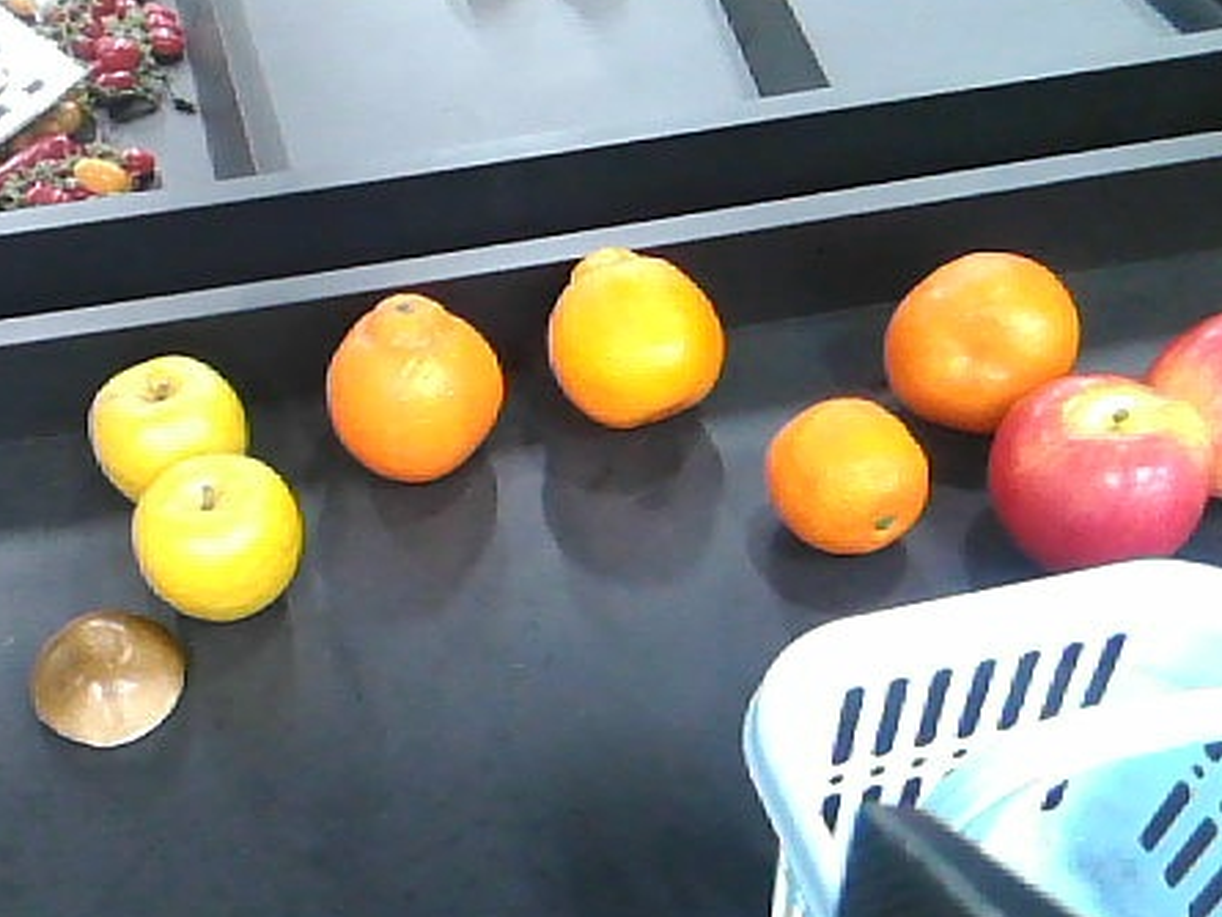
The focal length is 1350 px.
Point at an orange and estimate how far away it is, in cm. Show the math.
Pixel: (638, 344)
Edges: (590, 254), (670, 414)
Size in pixels = √((670 - 590)² + (414 - 254)²) = 179 px
True size ≈ 9.5 cm
Distance from the camera = focal length · true size / size in pixels = 1350 · 9.5 / 179 = 71.6 cm
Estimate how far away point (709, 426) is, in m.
0.750
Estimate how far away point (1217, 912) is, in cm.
50.5
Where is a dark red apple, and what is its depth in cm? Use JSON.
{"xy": [1097, 457], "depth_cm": 60.7}
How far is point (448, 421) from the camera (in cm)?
68.9
